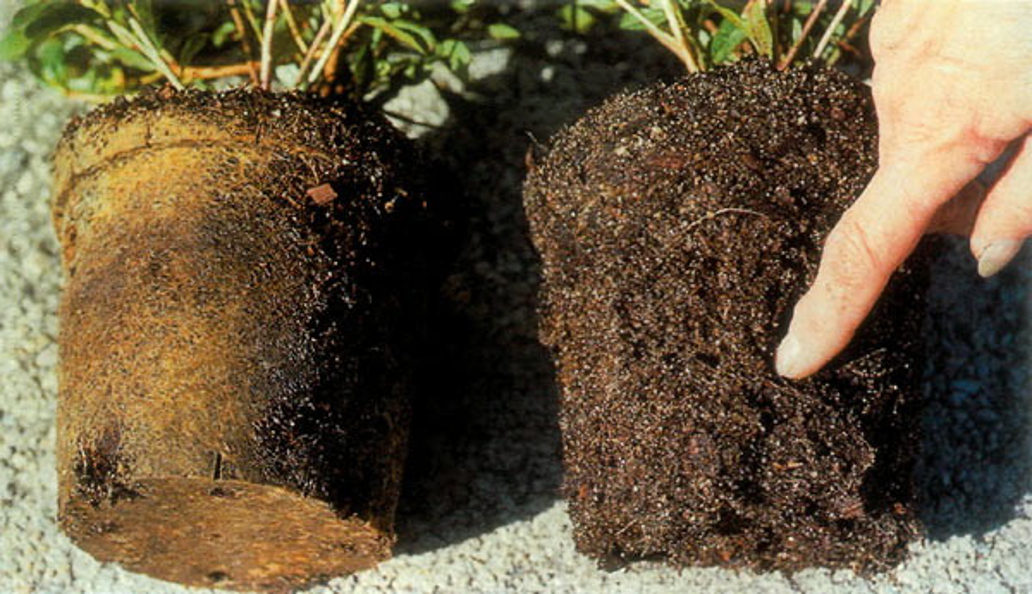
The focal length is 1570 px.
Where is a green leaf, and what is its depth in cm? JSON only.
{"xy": [394, 31], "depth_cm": 49.5}
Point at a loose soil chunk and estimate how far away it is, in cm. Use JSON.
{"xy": [711, 324], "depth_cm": 45.4}
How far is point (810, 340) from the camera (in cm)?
44.3
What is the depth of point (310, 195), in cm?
46.4
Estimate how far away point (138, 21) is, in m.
0.480
